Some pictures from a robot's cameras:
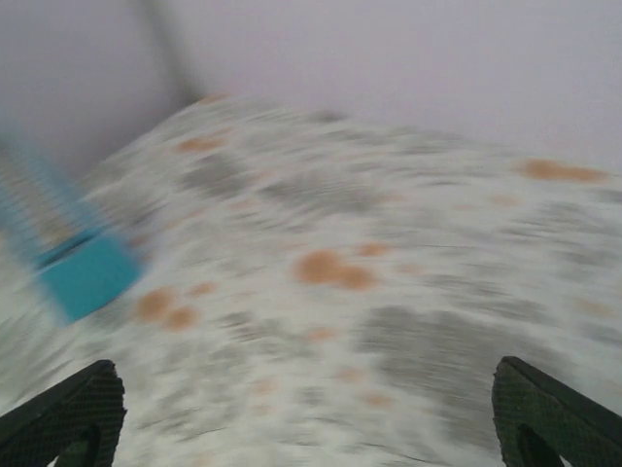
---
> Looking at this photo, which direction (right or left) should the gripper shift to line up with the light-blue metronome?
left
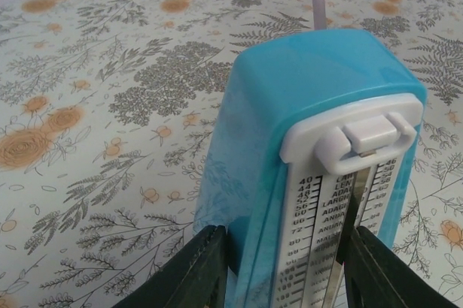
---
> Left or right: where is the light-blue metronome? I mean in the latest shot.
right
